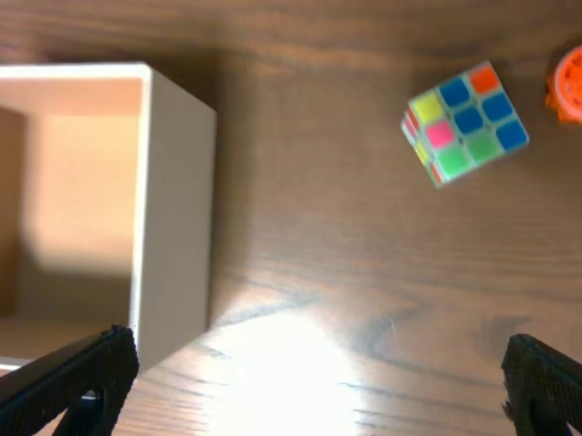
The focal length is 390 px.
to get to the colourful puzzle cube, which way does the gripper go and how far on each axis
I need it in mm. Reply in plain English. -> 88 millimeters right, 22 millimeters up and 173 millimeters forward from the fingertips.
